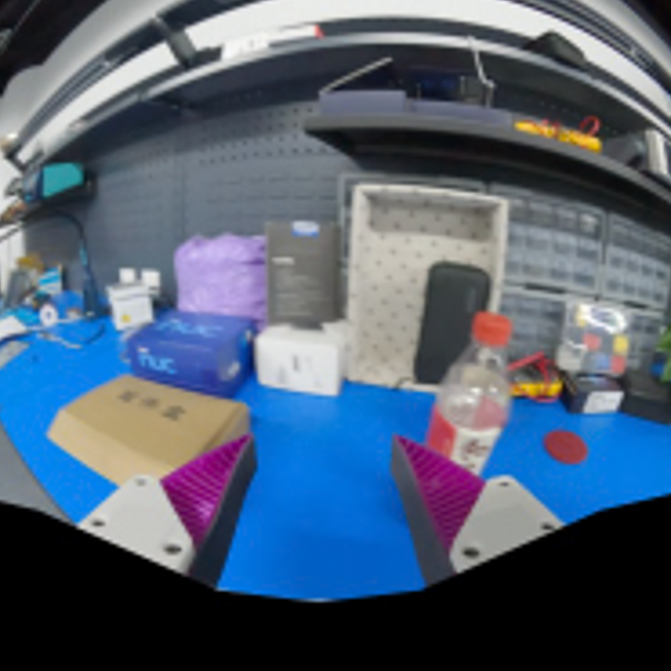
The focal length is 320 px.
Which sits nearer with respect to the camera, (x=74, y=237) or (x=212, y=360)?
(x=212, y=360)

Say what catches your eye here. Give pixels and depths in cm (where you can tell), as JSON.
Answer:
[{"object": "framed mesh panel", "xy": [415, 281]}, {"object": "dark blue box", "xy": [190, 350], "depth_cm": 45.3}, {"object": "clear plastic bottle", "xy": [469, 397]}, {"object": "white box", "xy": [299, 357], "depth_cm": 53.0}, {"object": "purple bag", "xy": [223, 273], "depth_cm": 59.7}, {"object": "brown cardboard box", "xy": [139, 426], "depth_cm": 32.0}]

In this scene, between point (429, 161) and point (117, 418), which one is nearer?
point (117, 418)

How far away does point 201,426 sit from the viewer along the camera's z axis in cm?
34.6

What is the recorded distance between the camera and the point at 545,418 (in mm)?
454

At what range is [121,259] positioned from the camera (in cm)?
100.0

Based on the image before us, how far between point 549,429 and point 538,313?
0.233 m

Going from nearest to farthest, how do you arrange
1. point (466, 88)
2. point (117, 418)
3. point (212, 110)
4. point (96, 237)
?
point (117, 418)
point (466, 88)
point (212, 110)
point (96, 237)

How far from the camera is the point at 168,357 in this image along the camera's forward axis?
463mm

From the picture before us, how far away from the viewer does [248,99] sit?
0.671m

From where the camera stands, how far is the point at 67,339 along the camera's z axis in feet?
2.154

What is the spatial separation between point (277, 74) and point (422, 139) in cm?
42.2

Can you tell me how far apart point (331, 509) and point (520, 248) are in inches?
20.87

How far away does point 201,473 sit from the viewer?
10.7 centimetres

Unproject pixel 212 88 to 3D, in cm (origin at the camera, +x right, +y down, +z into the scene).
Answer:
(-32.3, -65.1, 60.0)

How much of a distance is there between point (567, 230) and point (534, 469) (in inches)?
17.12

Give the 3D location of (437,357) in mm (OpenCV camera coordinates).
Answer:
(175, 39, 527)

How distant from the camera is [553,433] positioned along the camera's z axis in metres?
0.408
